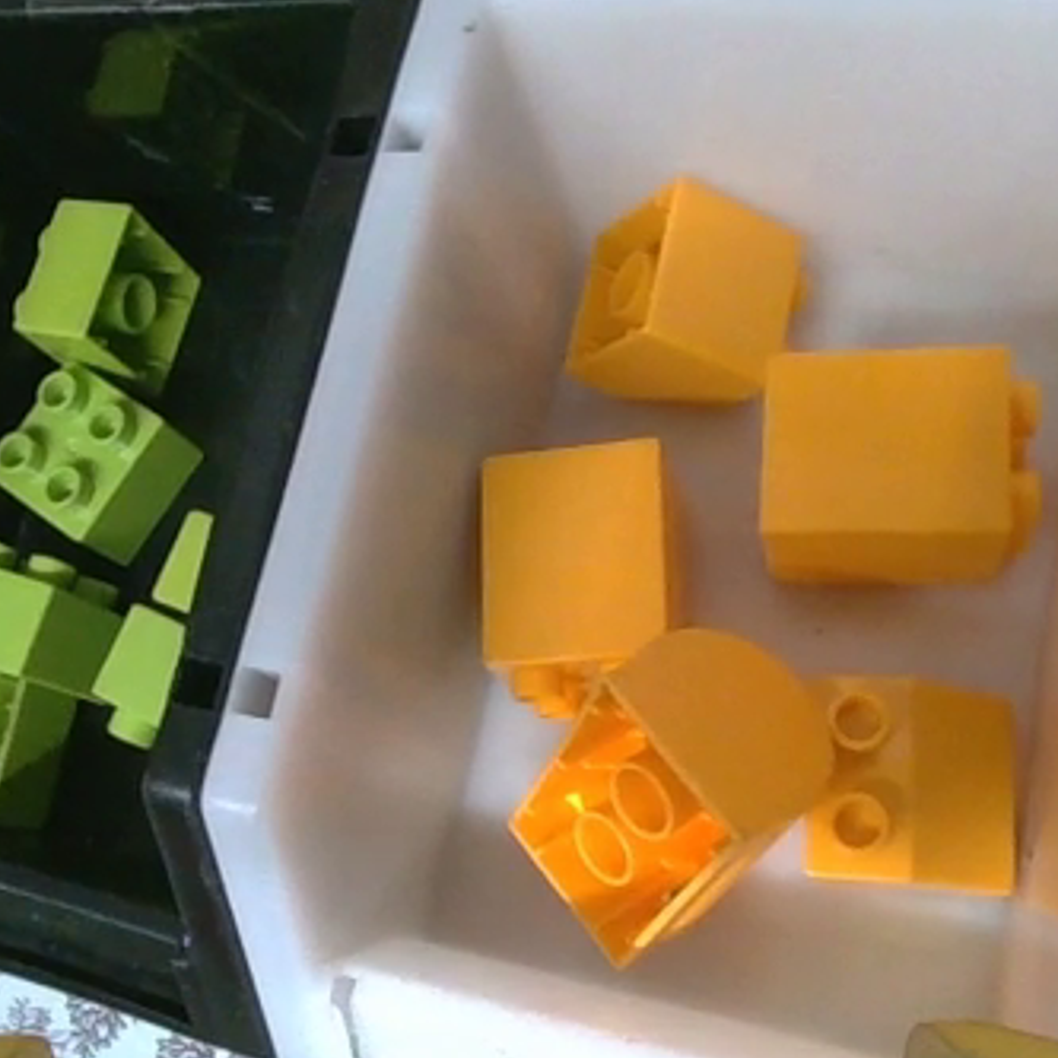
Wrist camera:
If this photo were cut into a left photo and a right photo, which one, right or left, would the lime green brick at pixel (93,459) mostly fit into?
left
Suppose a life-size photo of the white container at pixel (1005,125) is scaled to the real-world size of the lime green brick at pixel (93,459). Does it get enlarged?
no
Photographed from the same distance, which would take up more pixels in the image, the white container at pixel (1005,125) or the lime green brick at pixel (93,459)?
the white container
If you stood in front of the camera looking at it, would the white container at pixel (1005,125) be on your left?
yes
